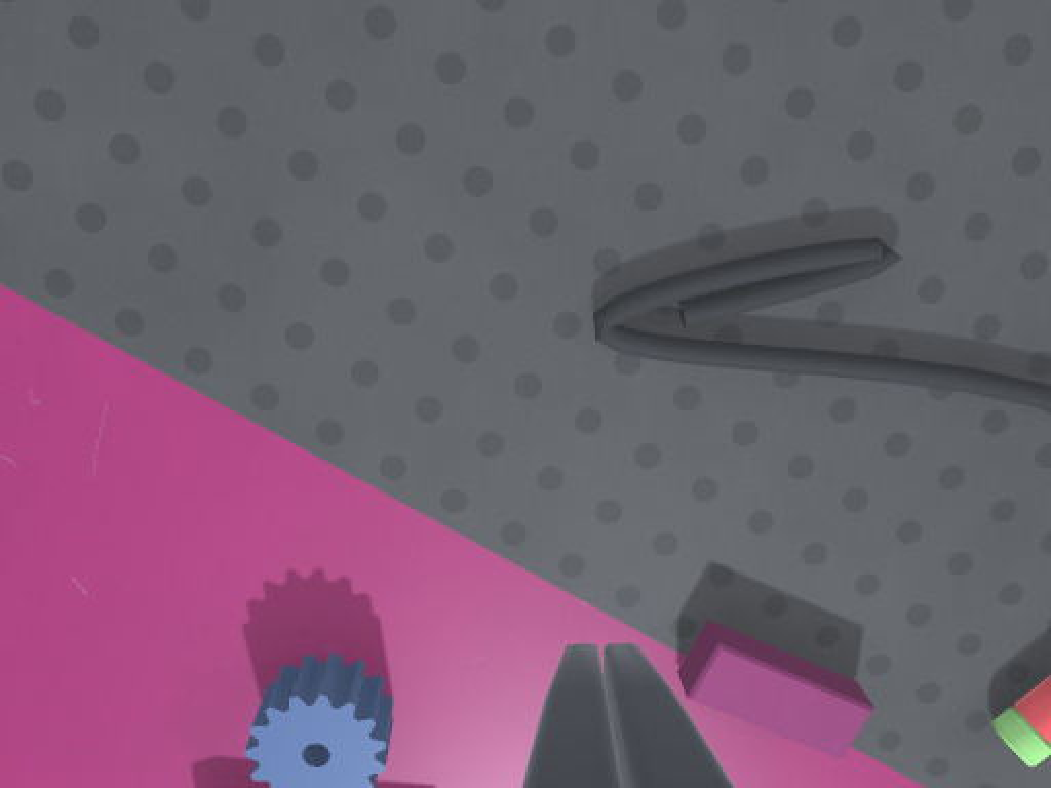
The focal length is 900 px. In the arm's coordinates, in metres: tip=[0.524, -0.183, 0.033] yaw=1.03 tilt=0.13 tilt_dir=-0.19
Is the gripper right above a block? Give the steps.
Block: at (774, 690)
Where the gripper would land: (554, 445)
Gap right in the picture: about 0.060 m
Gap up in the picture: about -0.068 m
Picture right, in the arm's axes = (cos(yaw), sin(yaw)) = (cos(1.03), sin(1.03)) = (0.515, 0.857)
Picture up, in the arm's axes = (-sin(yaw), cos(yaw)) = (-0.857, 0.515)
Move = gap right * picture right + gap up * picture up = 0.060 * (0.515, 0.857) + (-0.068) * (-0.857, 0.515) = (0.089, 0.016) m
Target = tip + move = (0.524, -0.183) + (0.089, 0.016) = (0.613, -0.167) m
Length of the move = sqrt(0.089^2 + 0.016^2) = 0.090 m
Lined up (within 0.02 m)? 0.090 >= 0.02, so no
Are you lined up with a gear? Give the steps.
Gear: at (321, 727)
Where the gripper would land: (554, 445)
Gap right in the picture: about -0.065 m
Gap up in the picture: about -0.071 m
Picture right, in the arm's axes = (cos(yaw), sin(yaw)) = (cos(1.03), sin(1.03)) = (0.515, 0.857)
Picture up, in the arm's axes = (-sin(yaw), cos(yaw)) = (-0.857, 0.515)
Move = gap right * picture right + gap up * picture up = -0.065 * (0.515, 0.857) + (-0.071) * (-0.857, 0.515) = (0.027, -0.092) m
Target = tip + move = (0.524, -0.183) + (0.027, -0.092) = (0.551, -0.275) m
Length of the move = sqrt(0.027^2 + (-0.092)^2) = 0.096 m
Lined up (within 0.02 m)? 0.096 >= 0.02, so no
